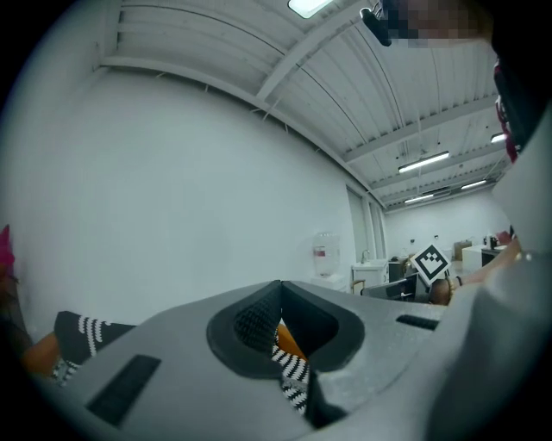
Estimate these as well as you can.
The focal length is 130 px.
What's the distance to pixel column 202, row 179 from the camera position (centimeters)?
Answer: 84
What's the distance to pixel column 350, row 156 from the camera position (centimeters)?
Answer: 207
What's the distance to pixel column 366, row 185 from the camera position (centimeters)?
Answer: 297
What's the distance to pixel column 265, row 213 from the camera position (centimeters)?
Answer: 111
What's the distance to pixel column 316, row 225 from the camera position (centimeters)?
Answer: 151
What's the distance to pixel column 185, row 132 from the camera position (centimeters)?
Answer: 79
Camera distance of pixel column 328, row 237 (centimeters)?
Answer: 127
